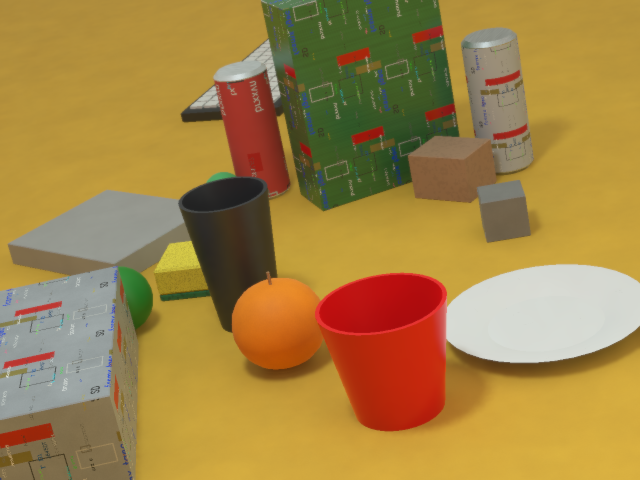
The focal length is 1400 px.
How far back from the lens is the can seen at [252, 124] (cm)?
Answer: Approximately 137 cm.
How far back from the lens is the spot at [74, 260] (cm)?
Answer: Approximately 131 cm.
How far back from the lens is the box seen at [103, 235] (cm)?
Answer: Approximately 134 cm.
How far back from the lens is the cup seen at [230, 237] (cm)?
Answer: Approximately 110 cm.
